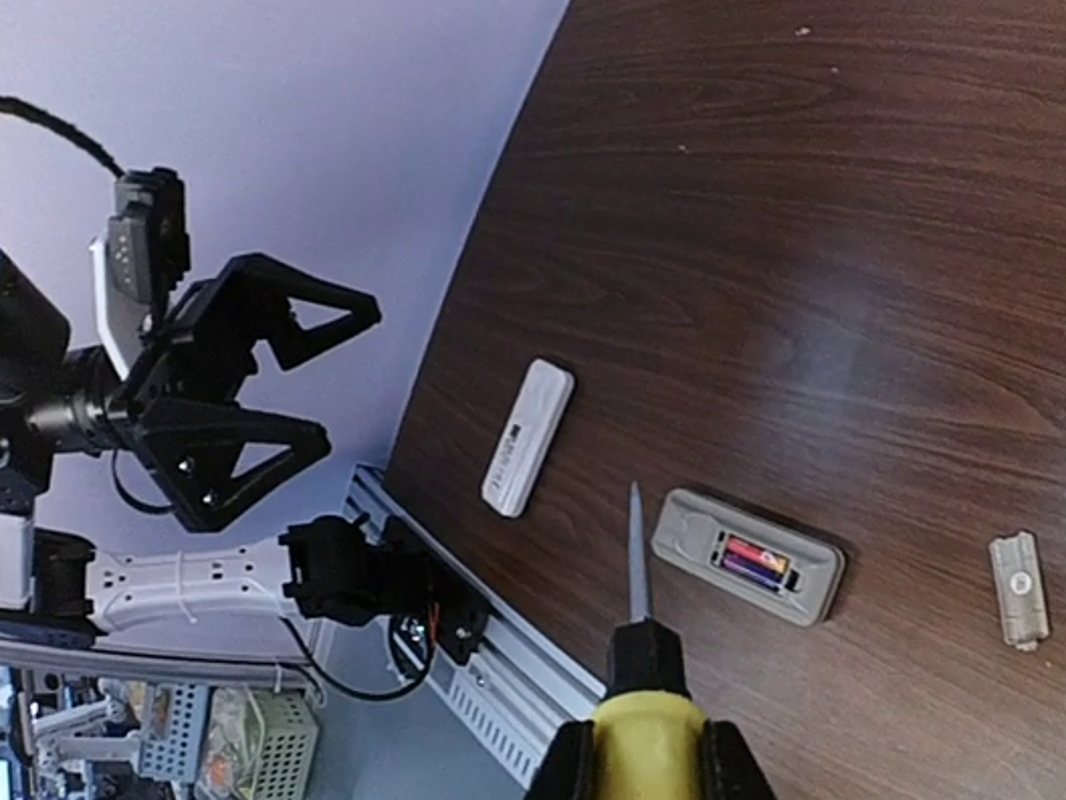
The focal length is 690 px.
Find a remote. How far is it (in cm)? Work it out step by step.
Pixel: (689, 522)
Edges: (732, 594), (763, 515)
Apparent span = sqrt((763 - 732)^2 + (594 - 515)^2) = 85 px
Actual span: about 5.2 cm
Distance from the camera = focal length * actual span / apparent span = 690 * 5.2 / 85 = 42.2 cm
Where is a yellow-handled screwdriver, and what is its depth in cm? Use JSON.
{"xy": [638, 718], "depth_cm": 8.7}
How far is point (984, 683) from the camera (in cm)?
31.0
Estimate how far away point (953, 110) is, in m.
0.393
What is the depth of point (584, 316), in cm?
57.8
